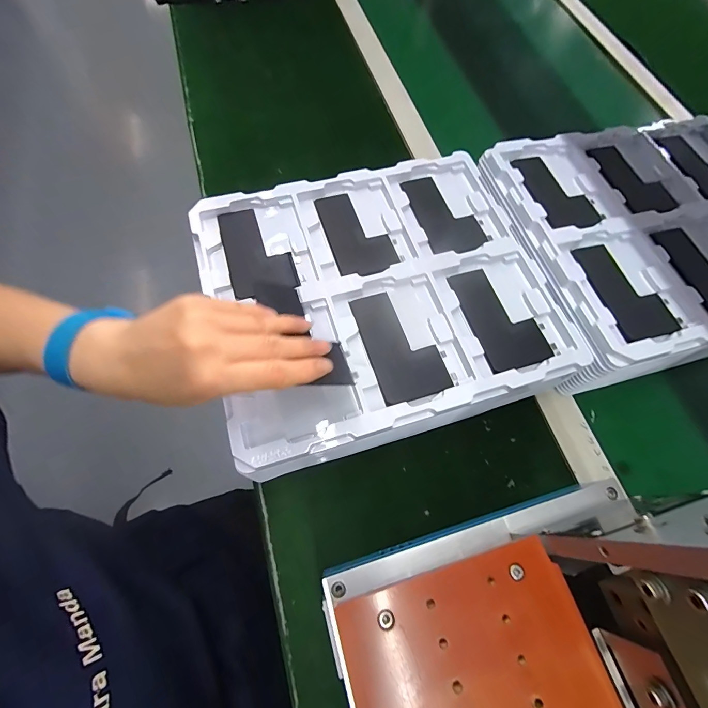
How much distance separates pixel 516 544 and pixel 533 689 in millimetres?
71

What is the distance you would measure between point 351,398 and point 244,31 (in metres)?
0.765

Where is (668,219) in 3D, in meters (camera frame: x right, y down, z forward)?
(0.339, -0.144, 0.397)

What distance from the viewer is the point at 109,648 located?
0.188 metres

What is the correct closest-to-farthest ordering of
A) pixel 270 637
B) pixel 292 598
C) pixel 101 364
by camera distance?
1. pixel 101 364
2. pixel 292 598
3. pixel 270 637

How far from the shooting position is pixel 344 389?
30.9 cm

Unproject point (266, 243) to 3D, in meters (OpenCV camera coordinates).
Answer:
(-0.099, -0.125, 0.416)

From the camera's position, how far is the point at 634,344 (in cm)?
32.4

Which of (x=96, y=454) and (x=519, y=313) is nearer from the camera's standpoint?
(x=519, y=313)

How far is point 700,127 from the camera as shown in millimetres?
470

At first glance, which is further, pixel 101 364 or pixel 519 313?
pixel 519 313

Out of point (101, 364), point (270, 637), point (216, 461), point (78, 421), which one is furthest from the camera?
point (216, 461)

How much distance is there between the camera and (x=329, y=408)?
30.7 cm

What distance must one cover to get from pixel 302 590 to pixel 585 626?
206mm

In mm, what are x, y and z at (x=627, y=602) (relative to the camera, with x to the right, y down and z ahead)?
(147, 133, 198)

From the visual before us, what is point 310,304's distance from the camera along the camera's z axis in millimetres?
341

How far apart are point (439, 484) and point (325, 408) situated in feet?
0.456

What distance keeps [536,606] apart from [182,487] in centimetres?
41.2

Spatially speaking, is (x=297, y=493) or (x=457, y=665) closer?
(x=457, y=665)

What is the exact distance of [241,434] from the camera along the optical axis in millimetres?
291

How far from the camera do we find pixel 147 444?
17.85 inches

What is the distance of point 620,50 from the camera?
672mm

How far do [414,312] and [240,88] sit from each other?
508 millimetres
